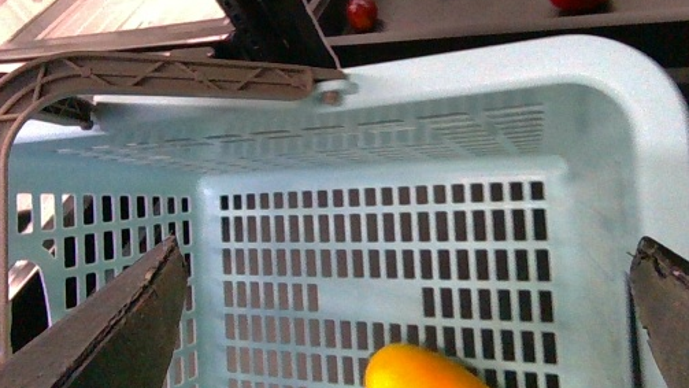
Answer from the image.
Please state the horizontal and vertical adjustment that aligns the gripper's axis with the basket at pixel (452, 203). right: 2.6 in, down: 6.9 in
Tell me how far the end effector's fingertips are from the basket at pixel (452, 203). approximately 12.0 in
